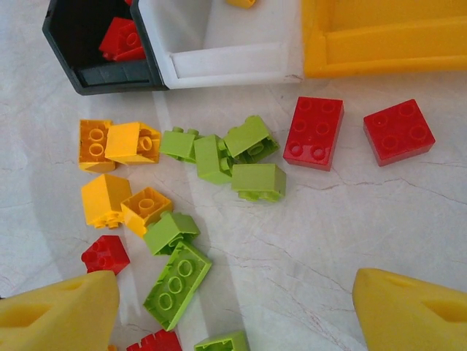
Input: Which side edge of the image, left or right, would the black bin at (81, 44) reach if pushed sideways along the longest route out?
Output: Right.
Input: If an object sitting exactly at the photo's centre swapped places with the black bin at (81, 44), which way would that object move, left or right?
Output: Left.
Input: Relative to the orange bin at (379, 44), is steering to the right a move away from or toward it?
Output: Toward.
